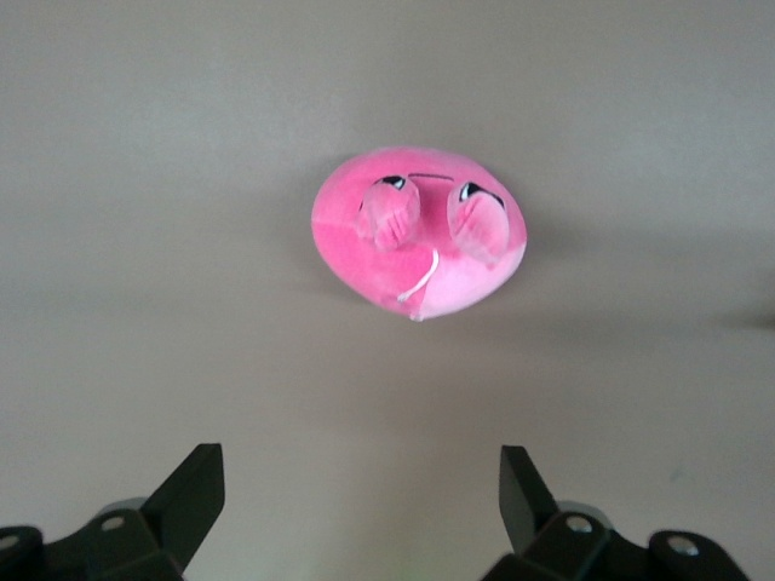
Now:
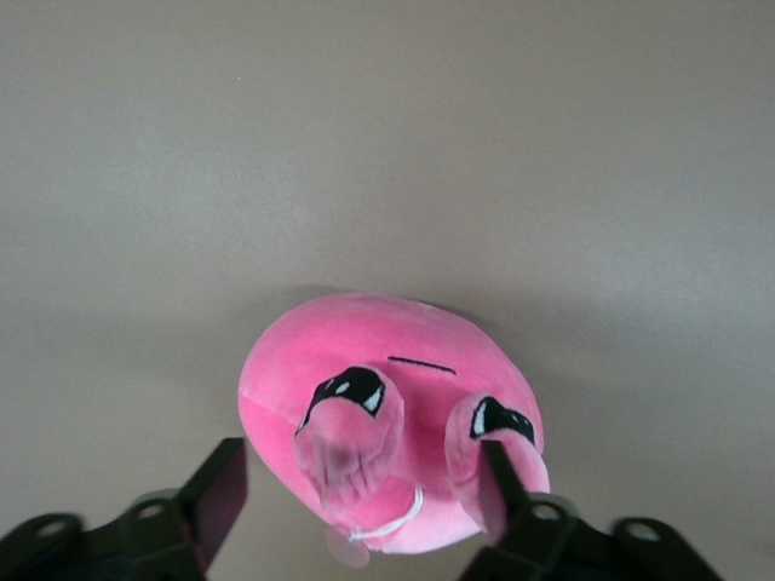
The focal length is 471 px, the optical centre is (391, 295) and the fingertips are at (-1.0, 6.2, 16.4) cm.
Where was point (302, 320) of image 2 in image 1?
[348, 166]
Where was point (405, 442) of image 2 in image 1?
[422, 220]
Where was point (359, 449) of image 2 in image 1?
[392, 205]
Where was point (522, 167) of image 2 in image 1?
[504, 38]
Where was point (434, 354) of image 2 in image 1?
[438, 169]
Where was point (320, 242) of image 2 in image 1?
[353, 120]
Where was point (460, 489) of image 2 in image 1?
[458, 235]
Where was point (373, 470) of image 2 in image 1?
[402, 220]
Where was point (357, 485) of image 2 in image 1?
[394, 228]
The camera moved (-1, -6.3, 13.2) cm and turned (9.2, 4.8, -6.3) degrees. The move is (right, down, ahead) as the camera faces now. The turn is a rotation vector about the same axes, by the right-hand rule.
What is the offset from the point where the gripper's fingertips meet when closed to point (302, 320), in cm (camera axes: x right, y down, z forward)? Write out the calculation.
In image 1: (348, 166)
Lens distortion: small
Without the rotation = (348, 166) rotated by (-9.2, -4.8, 6.3) degrees = (320, 238)
Shift in y = 238 - 320 = -82 px
Pixels from centre = 238 - 295 = -57 px
Depth = (focal length * move down - pixels from centre * move ahead) / shift = (471 * (-6.3) - (-57) * 13.2) / (-82) = (-2967.3 - (-752.4)) / (-82) = -2214.9 / (-82) = 27.0 cm
Right of the camera = (x - centre x) * depth / focal length = (302 - 391) * 27.0 / 471 = -5.1 cm
Down from the camera = (y - centre y) * depth / focal length = (320 - 295) * 27.0 / 471 = 1.4 cm
From the fingertips = (right, down, depth) - fingertips = (-5.1, 1.4, 27.0) - (-1.0, 6.2, 16.4) = (-4.1, -4.8, 10.6) cm
Between the fingers? no
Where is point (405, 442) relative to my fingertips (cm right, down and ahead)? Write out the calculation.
In image 1: (422, 220)
Lens distortion: small
Without the rotation = (422, 220) rotated by (-9.2, -4.8, 6.3) degrees = (386, 298)
Shift in y = 298 - 442 = -144 px
Pixels from centre = 298 - 295 = 3 px
Depth = (focal length * move down - pixels from centre * move ahead) / shift = (471 * (-6.3) - 3 * 13.2) / (-144) = (-2967.3 - 39.6) / (-144) = -3006.9 / (-144) = 20.9 cm
Right of the camera = (x - centre x) * depth / focal length = (405 - 391) * 20.9 / 471 = 0.6 cm
Down from the camera = (y - centre y) * depth / focal length = (442 - 295) * 20.9 / 471 = 6.5 cm
From the fingertips = (right, down, depth) - fingertips = (0.6, 6.5, 20.9) - (-1.0, 6.2, 16.4) = (1.6, 0.3, 4.5) cm
Between the fingers? no
